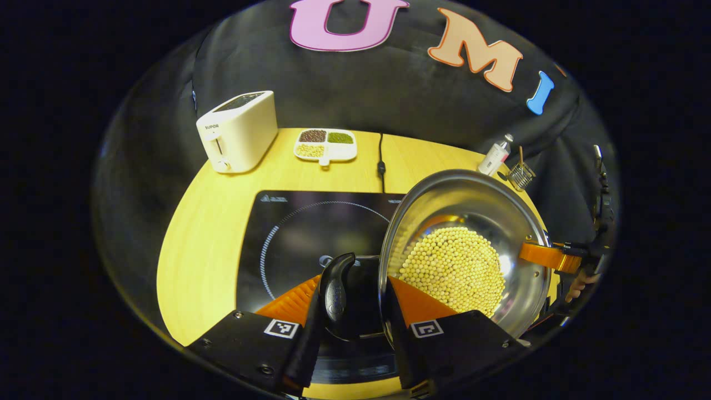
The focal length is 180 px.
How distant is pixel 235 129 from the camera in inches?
9.14

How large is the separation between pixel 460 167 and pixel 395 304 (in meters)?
0.526

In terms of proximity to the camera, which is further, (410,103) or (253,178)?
(410,103)

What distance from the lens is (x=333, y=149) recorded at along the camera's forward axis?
404 millimetres

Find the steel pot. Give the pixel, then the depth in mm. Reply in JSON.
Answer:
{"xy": [444, 194], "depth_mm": 187}

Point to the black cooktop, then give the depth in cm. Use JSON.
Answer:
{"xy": [295, 221], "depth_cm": 23.3}

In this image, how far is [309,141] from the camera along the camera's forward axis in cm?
40.9

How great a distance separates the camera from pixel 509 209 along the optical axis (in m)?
0.182

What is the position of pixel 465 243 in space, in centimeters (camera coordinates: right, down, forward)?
(15.0, 6.2, 20.6)

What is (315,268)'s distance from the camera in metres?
0.197

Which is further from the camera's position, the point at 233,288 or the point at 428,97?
the point at 428,97

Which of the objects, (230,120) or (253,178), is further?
(253,178)

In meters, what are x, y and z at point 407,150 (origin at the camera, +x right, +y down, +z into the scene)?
(0.147, -0.175, 0.477)

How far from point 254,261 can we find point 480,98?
71.9 centimetres

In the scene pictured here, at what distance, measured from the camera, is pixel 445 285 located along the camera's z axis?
0.546 feet

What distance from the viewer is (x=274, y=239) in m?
0.211

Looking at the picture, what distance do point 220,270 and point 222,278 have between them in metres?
0.015

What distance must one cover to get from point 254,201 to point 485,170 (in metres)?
0.615

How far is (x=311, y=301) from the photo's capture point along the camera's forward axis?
9.4 centimetres
